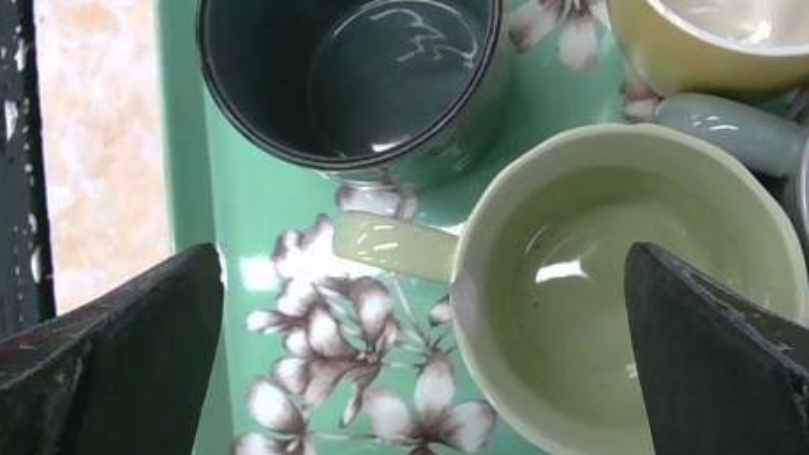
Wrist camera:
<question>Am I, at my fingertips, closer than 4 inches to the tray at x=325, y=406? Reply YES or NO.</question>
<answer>NO</answer>
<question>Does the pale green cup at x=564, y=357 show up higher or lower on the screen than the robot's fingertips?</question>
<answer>In the photo, the pale green cup at x=564, y=357 appears lower than the robot's fingertips.</answer>
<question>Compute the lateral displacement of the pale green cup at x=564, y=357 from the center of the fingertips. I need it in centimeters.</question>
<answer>Roughly 5 centimeters right.</answer>
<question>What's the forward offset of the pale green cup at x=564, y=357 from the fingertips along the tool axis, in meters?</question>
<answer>Close to 0.04 meters.</answer>
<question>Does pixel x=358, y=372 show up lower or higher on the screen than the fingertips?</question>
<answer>Pixel x=358, y=372 is lower in the image.</answer>
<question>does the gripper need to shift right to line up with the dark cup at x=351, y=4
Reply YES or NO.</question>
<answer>NO</answer>
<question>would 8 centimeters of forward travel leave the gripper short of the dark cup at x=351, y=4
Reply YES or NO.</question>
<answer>YES</answer>
